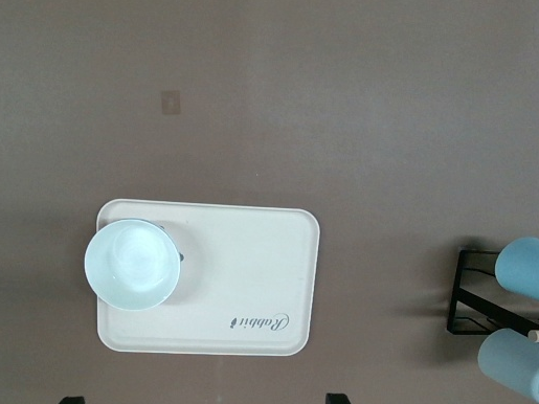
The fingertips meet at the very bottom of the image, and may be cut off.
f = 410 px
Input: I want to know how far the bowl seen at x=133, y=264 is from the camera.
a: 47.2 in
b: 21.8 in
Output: b: 21.8 in
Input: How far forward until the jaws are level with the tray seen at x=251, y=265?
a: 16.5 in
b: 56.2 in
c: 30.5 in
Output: a: 16.5 in
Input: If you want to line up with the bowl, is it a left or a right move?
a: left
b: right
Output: a: left
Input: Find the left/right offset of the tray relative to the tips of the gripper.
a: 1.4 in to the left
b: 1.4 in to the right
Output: b: 1.4 in to the right
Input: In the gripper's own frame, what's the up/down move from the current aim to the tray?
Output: 0.1 in up
